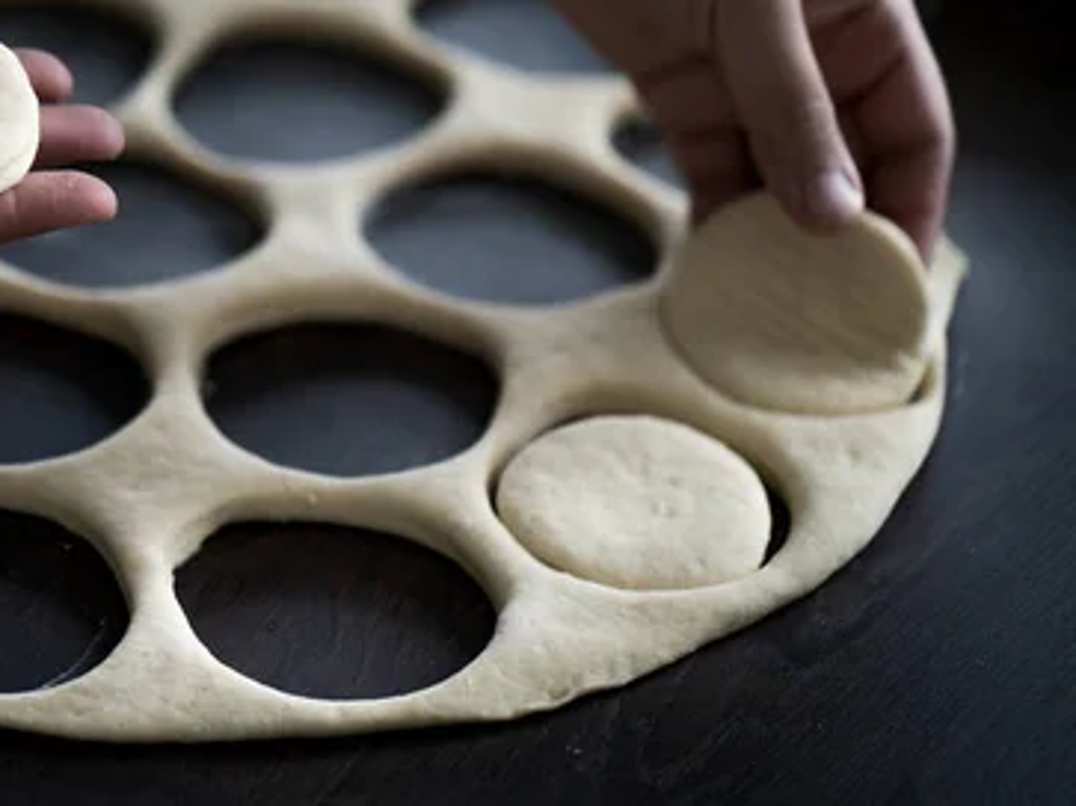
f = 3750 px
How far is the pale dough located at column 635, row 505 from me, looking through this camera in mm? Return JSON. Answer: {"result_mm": 863}
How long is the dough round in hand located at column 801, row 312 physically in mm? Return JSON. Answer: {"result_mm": 65}
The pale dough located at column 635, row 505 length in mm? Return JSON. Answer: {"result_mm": 63}
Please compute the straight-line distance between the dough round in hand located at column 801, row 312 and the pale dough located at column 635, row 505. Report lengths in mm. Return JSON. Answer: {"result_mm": 76}
